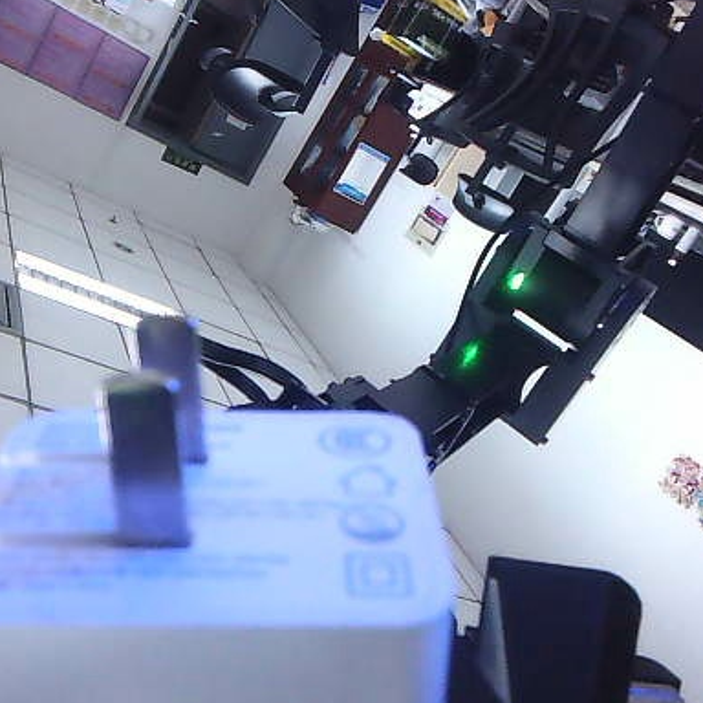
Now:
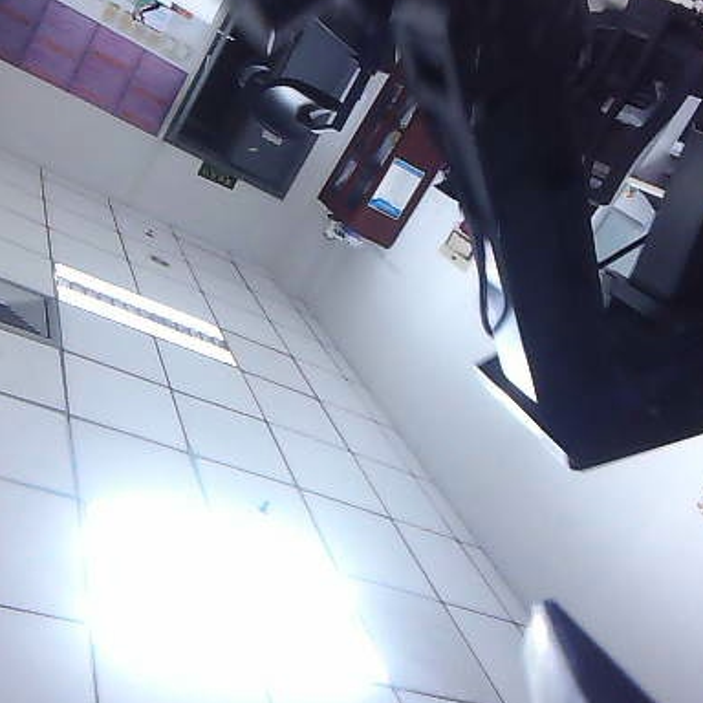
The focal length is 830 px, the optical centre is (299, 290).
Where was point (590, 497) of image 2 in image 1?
[555, 471]
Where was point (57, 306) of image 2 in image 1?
[17, 294]
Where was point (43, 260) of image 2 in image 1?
[2, 248]
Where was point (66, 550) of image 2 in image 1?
hidden
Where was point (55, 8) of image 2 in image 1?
out of view
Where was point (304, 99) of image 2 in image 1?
[266, 81]
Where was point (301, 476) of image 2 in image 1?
hidden
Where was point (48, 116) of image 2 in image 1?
[7, 100]
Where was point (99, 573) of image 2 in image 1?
hidden
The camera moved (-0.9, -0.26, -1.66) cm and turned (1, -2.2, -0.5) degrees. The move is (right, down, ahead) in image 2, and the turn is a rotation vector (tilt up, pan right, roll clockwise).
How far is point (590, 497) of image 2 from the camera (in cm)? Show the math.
In image 1: (555, 471)
Lens distortion: small
Corrected for the turn = (555, 471) rotated by (-1, 2.2, 0.5) degrees = (590, 491)
Disparity in y = 491 - 497 = -6 px, too small to triangulate
Estimated depth ≈ 373.9 cm
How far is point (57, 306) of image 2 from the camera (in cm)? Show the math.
In image 1: (17, 294)
Lens distortion: small
Corrected for the turn = (17, 294) rotated by (-1, 2.2, 0.5) degrees = (52, 306)
Disparity in x = 52 - 57 = -5 px, too small to triangulate
Estimated depth ≈ 418.7 cm
